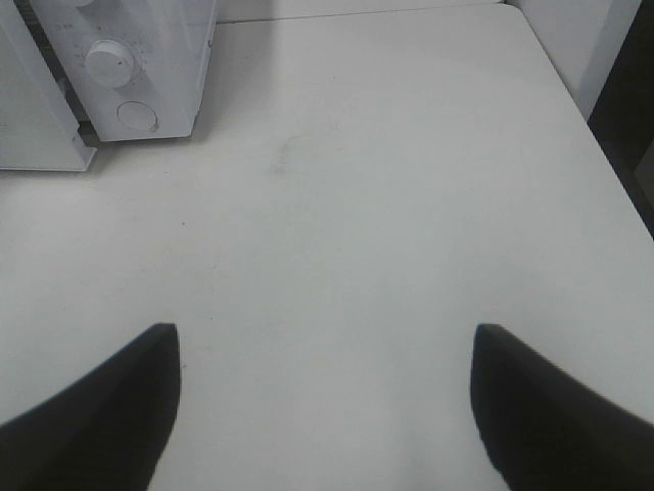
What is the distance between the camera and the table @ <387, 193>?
47.5cm
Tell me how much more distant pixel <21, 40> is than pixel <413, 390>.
7.2cm
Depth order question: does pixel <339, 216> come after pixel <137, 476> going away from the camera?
yes
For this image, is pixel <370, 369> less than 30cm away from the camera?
no
